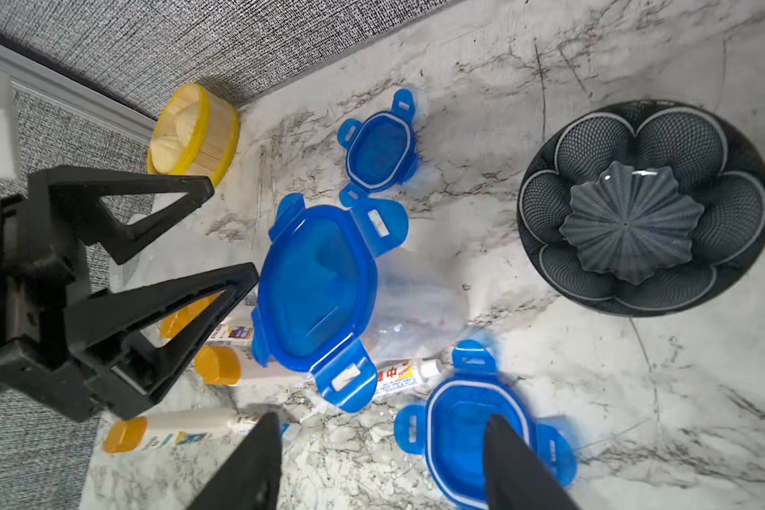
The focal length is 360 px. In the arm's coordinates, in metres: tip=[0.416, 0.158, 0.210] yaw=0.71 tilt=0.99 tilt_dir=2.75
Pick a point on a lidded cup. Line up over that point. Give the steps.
Lidded cup: pixel (321, 282)
Going straight down, the gripper lands at: (549, 406)
Error right in the picture: about -0.083 m
Error up in the picture: about 0.062 m
Picture right, in the arm's axes = (cos(yaw), sin(yaw)) = (cos(0.71), sin(0.71)) = (0.758, 0.652)
Picture up, in the arm's axes = (-sin(yaw), cos(yaw)) = (-0.652, 0.758)
Move = error right * picture right + error up * picture up = -0.083 * (0.758, 0.652) + 0.062 * (-0.652, 0.758) = (-0.103, -0.007) m
Goal = tip + move = (0.416, 0.158) + (-0.103, -0.007) = (0.313, 0.151) m
Distance to move = sqrt((-0.103)^2 + (-0.007)^2) = 0.103 m
Already lined up (within 0.02 m)? 0.103 >= 0.02, so no
